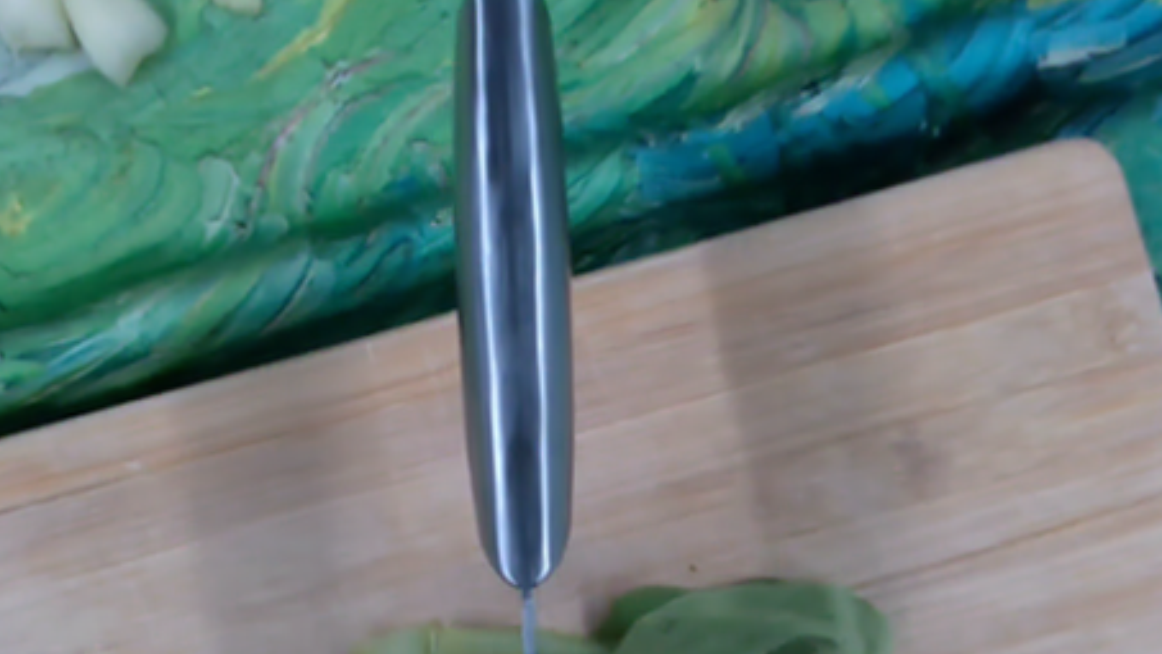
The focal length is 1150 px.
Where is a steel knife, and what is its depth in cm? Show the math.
Position in the image: (516, 262)
Opposite edges: (463, 358), (570, 353)
Apparent span = √((570 - 463)² + (358 - 353)²) = 107 px
Real span ≈ 1.6 cm
Depth = focal length · real span / apparent span = 1150 · 1.6 / 107 = 17.2 cm
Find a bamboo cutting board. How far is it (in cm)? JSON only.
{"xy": [945, 391], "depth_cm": 29.1}
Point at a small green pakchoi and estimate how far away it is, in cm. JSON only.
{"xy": [737, 642], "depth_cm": 27.4}
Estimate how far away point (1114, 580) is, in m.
0.29
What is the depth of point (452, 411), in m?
0.29
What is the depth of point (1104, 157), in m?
0.29
